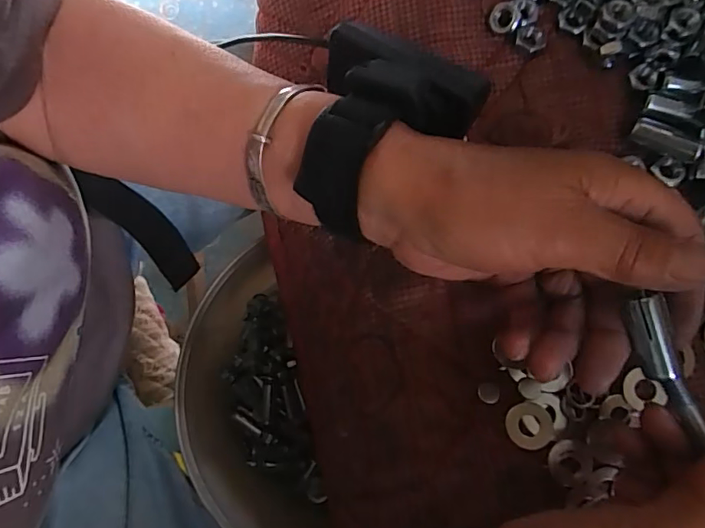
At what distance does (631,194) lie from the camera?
182mm

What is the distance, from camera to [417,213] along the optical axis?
18.4 centimetres

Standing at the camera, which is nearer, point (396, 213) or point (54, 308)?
point (396, 213)

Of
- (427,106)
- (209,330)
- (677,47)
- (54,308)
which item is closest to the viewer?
(427,106)

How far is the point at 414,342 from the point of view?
0.253 m

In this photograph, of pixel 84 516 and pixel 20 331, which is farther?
pixel 84 516

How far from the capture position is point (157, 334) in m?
0.492

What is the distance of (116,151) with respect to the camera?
23.5 cm

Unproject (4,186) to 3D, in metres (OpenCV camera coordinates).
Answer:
(-0.146, -0.033, 0.207)

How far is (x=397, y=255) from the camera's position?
0.212 m

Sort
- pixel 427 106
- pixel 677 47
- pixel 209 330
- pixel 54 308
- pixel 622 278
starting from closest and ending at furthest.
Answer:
pixel 622 278 < pixel 427 106 < pixel 54 308 < pixel 677 47 < pixel 209 330

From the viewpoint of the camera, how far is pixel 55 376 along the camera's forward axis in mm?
242

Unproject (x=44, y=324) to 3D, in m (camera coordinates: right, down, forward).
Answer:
(-0.140, 0.028, 0.225)

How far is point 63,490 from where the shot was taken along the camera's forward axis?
0.323 metres

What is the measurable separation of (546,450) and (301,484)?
318 mm

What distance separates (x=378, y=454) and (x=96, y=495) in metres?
0.207

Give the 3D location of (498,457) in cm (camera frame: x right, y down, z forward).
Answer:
(7.0, 9.3, 23.8)

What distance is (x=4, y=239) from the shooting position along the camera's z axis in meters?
0.205

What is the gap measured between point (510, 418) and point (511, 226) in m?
0.115

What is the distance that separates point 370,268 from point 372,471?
10.4cm

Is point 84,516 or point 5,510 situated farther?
point 84,516

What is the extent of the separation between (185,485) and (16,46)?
0.286 metres

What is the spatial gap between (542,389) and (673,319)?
0.073 meters
